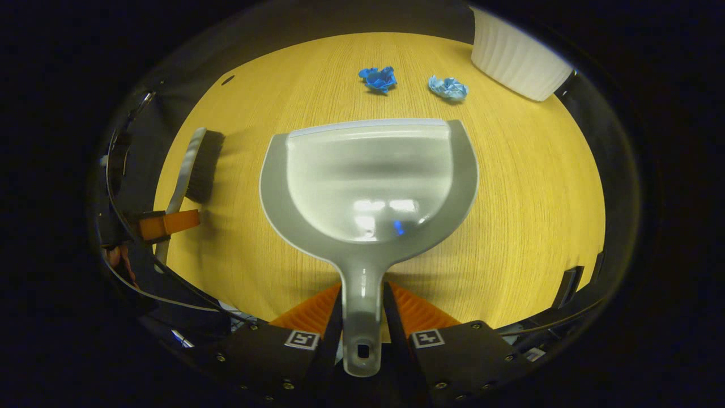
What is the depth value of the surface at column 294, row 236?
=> That's 150 millimeters.
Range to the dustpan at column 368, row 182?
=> 167 millimeters, roughly.
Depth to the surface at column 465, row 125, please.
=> Depth: 174 millimeters.
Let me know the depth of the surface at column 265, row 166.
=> Looks like 159 millimeters.
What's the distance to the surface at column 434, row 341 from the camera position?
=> That's 60 millimeters.
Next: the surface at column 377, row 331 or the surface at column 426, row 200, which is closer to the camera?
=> Closer: the surface at column 377, row 331
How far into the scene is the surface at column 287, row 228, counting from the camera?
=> 151 millimeters from the camera.
